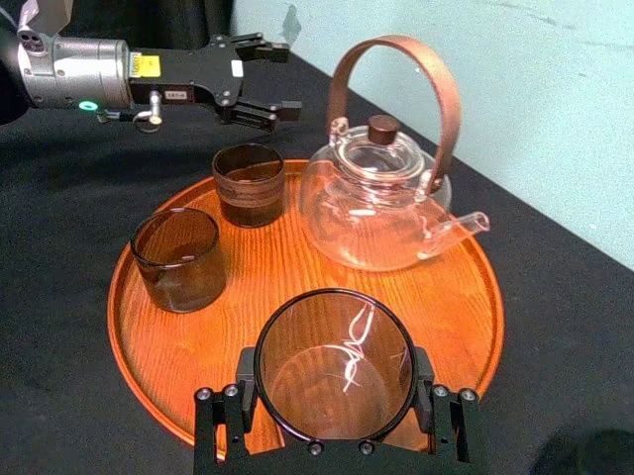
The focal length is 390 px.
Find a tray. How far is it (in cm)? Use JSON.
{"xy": [170, 355], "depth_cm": 29.2}
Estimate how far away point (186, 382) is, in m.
0.278
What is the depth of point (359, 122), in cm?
58.3
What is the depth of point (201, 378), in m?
0.281
